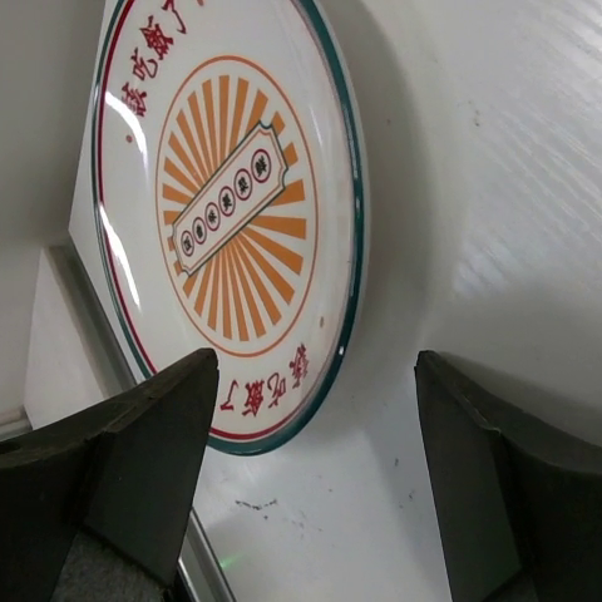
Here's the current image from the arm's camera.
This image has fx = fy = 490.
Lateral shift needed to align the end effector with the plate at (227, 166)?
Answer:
3.9 cm left, more or less.
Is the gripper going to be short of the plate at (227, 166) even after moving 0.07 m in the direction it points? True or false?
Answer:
True.
